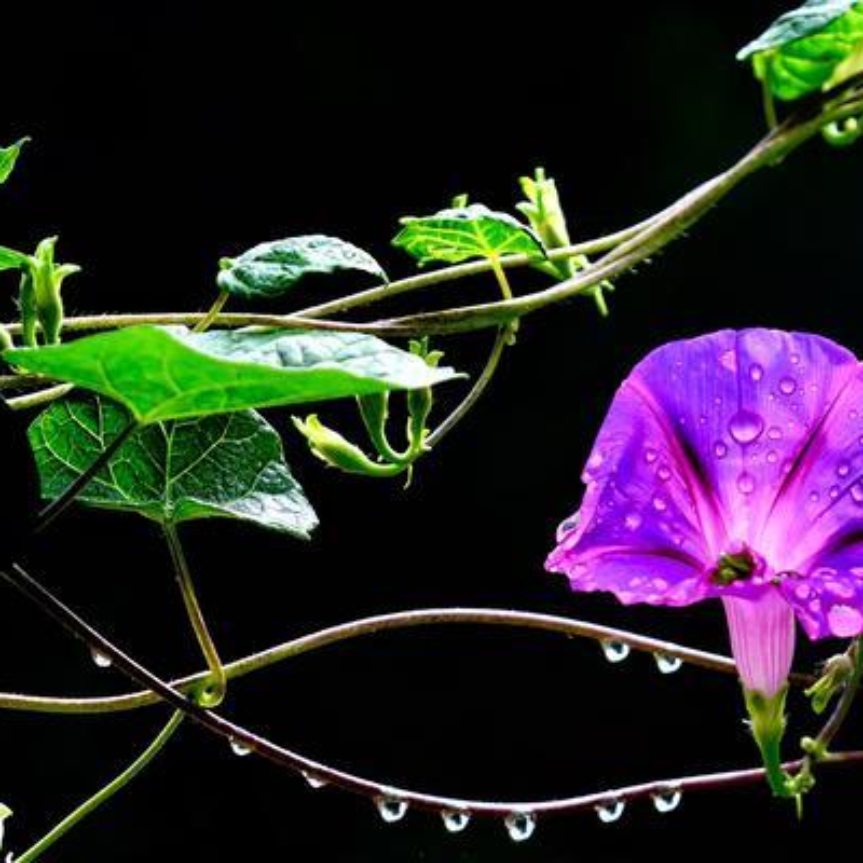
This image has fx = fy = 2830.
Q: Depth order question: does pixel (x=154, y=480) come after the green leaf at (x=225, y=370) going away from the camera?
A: yes
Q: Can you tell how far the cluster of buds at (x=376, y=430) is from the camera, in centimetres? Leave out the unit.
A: 50.3
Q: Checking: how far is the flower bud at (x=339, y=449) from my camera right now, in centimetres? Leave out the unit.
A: 50.4
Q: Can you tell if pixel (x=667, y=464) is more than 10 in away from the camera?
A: yes
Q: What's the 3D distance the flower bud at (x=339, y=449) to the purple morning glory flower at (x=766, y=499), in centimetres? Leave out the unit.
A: 7.9
